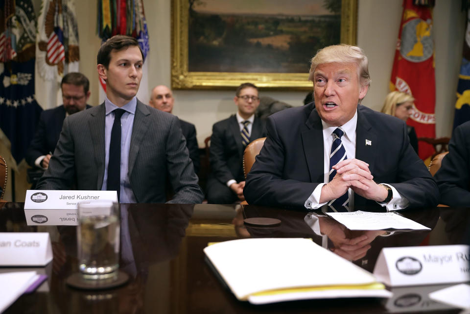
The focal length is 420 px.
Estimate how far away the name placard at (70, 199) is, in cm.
156.5
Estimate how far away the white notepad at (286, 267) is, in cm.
78.1
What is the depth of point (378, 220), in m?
1.412
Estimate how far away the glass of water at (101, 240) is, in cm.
81.0
